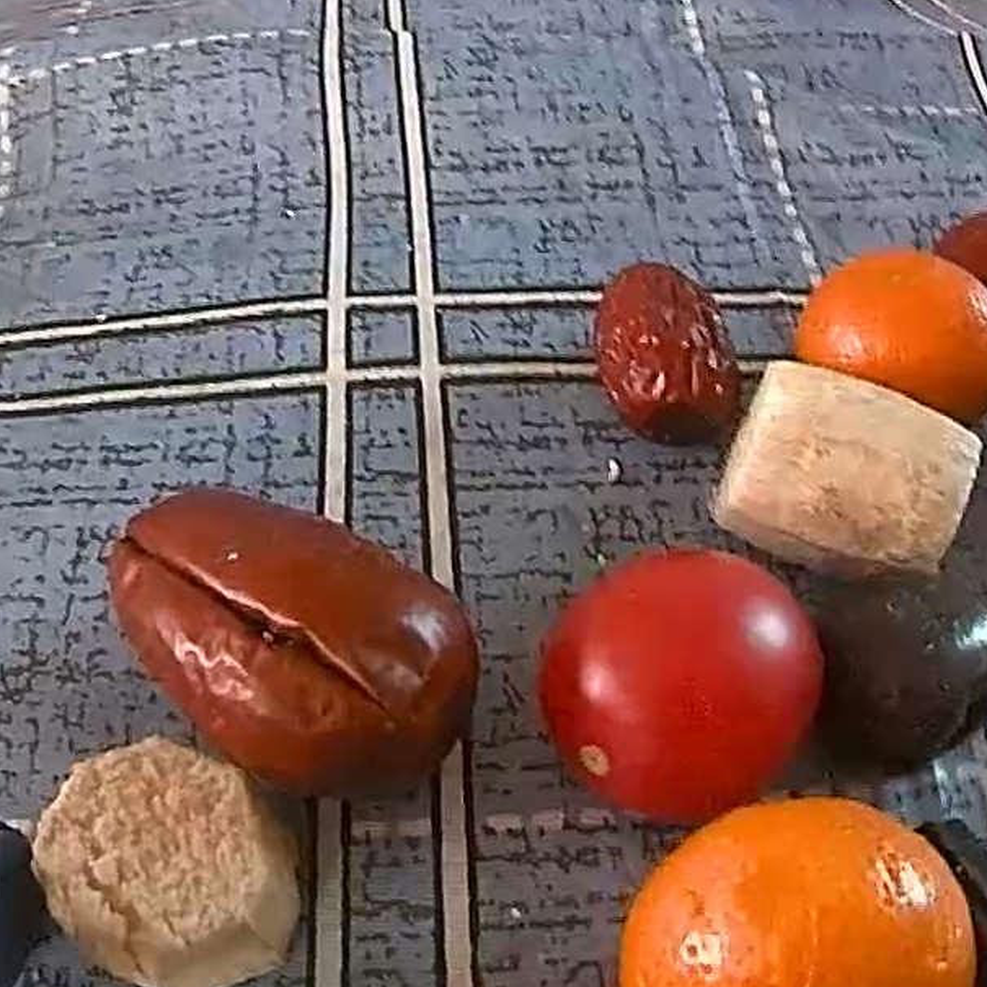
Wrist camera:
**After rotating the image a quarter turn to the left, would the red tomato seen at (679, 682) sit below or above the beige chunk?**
Above.

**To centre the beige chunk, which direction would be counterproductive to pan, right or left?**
Right.

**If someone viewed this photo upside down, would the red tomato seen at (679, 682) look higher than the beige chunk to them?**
No.

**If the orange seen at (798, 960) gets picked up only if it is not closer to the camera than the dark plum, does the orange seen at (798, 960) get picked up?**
No.

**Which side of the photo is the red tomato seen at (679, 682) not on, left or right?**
Left.

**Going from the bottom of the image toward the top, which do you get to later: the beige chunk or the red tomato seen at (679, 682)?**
The red tomato.

